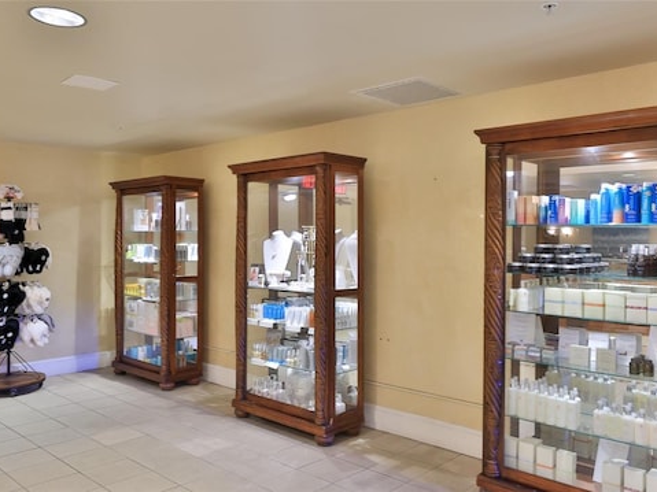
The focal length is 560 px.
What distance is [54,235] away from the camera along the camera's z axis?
674 centimetres

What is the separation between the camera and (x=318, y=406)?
436cm

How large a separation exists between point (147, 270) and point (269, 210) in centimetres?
225

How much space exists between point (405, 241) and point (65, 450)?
3.01 metres

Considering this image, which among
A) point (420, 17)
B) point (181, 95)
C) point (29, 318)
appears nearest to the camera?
point (420, 17)

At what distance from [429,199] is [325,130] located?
1.31 m

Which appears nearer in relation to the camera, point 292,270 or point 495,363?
point 495,363

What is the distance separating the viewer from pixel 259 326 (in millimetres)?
5029

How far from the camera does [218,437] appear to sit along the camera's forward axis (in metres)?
4.52

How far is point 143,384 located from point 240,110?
132 inches

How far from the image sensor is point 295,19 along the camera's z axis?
2.67m

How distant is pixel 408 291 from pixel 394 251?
0.35m

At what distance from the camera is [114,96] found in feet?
13.9

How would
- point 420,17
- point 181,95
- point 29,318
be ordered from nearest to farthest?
point 420,17, point 181,95, point 29,318

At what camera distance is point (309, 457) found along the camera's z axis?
4.11 m

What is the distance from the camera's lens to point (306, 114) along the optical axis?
4.74 metres

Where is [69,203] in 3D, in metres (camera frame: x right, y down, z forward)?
(-3.07, -0.50, 6.86)

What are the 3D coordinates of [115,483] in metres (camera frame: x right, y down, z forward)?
(-1.36, 1.53, 3.70)

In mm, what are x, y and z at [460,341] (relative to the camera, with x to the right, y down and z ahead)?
(979, 713, 4143)

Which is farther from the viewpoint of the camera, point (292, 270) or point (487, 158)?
point (292, 270)

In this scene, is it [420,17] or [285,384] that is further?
[285,384]

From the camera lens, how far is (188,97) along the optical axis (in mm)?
4253

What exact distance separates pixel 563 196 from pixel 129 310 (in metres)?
5.10
